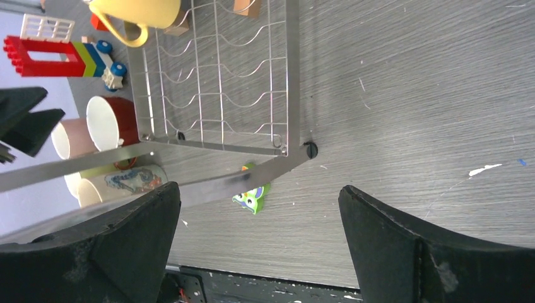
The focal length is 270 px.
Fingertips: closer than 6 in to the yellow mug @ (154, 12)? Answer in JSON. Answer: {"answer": false}
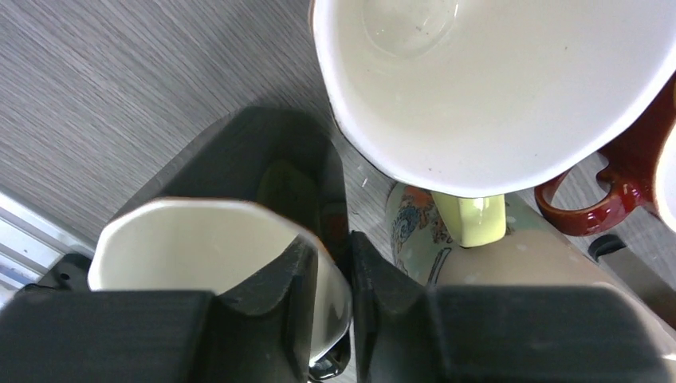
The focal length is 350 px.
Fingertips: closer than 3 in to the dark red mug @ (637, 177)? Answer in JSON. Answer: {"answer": false}
